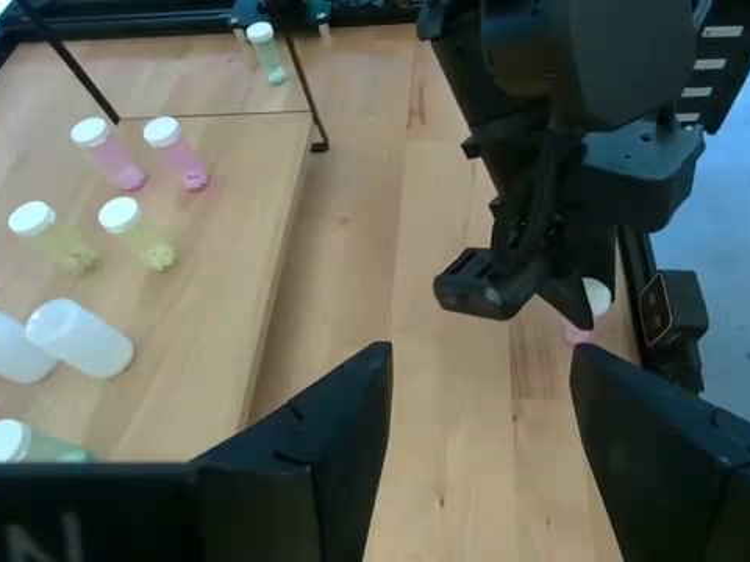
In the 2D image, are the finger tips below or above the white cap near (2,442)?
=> In the 2D image, the finger tips are above the white cap near (2,442).
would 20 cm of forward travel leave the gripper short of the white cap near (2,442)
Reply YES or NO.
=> NO
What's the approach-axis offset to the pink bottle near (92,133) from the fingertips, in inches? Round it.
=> 12 in in the pointing direction.
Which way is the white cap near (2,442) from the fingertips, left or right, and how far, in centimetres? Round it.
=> I'd say 24 cm to the left.
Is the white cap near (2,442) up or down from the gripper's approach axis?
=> Move the gripper down.
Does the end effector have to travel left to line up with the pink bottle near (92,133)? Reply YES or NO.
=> YES
